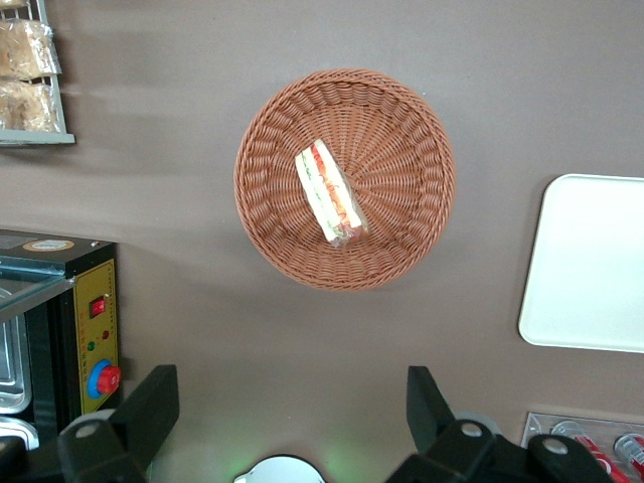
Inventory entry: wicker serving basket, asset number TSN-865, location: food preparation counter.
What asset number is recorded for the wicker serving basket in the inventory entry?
Asset number TSN-865.
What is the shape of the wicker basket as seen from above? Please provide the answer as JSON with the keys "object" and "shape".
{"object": "wicker basket", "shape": "round"}
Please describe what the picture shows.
The picture shows a grey surface from above with a sandwich in a wicker basket, a pale tray to the right, a black and yellow appliance and a rack of packaged food to the left, and dark gripper parts along the bottom edge.
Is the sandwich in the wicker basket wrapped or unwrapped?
The sandwich is wrapped in clear plastic.
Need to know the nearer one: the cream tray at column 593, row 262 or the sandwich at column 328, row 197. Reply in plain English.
the sandwich
